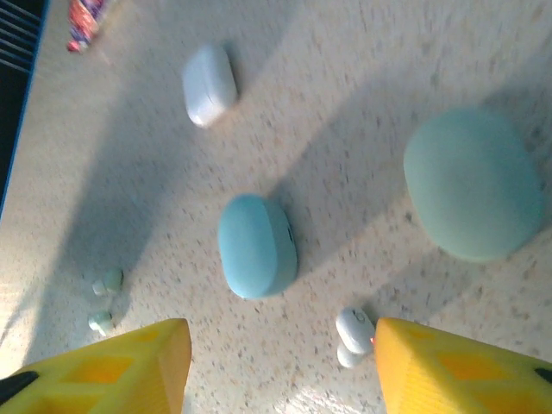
The real width of the closed blue case at (x=257, y=246) is roughly 4.3 cm.
Of the white case at (x=209, y=84) and the larger pale green case at (x=470, y=185), the camera is closer to the larger pale green case.
In this photo, of the white earbud and the closed blue case at (x=257, y=246), the more distant one is the closed blue case.
